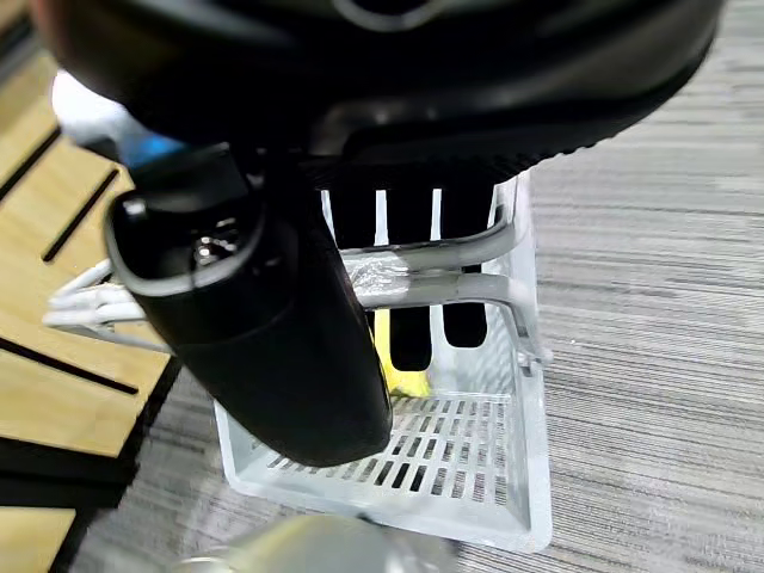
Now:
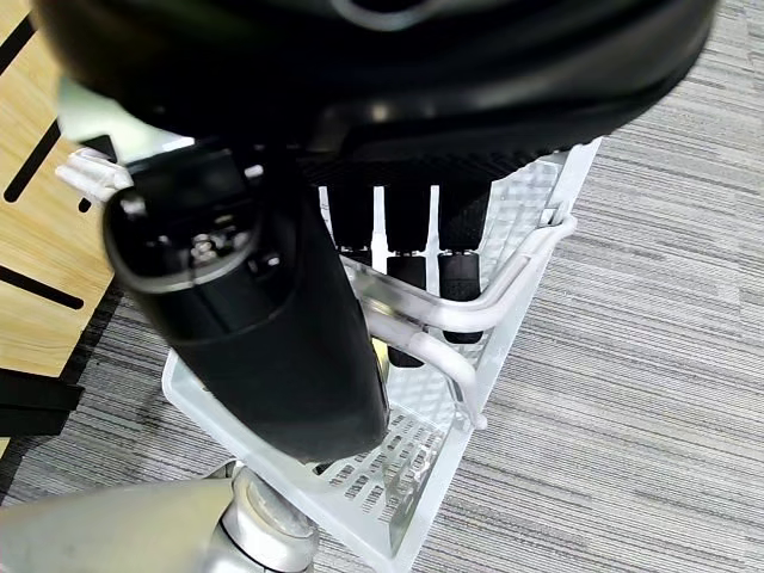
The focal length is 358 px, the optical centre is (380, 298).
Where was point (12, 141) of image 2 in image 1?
[87, 267]
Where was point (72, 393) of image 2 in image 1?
[128, 468]
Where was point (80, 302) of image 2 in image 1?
[136, 390]
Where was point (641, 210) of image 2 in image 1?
[642, 251]
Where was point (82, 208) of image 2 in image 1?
hidden
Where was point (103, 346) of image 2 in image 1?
[156, 427]
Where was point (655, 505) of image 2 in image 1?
[705, 569]
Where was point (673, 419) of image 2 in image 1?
[714, 468]
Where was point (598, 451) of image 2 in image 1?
[631, 510]
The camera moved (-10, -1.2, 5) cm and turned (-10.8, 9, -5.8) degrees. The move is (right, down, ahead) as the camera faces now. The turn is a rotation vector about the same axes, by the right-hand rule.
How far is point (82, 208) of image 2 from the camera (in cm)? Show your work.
Same point in image 1: hidden, so can't triangulate
Depth ~ 53.5 cm
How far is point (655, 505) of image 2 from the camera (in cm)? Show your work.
Same point in image 1: (705, 569)
Lens distortion: too large to triangulate
Depth ~ 54.6 cm
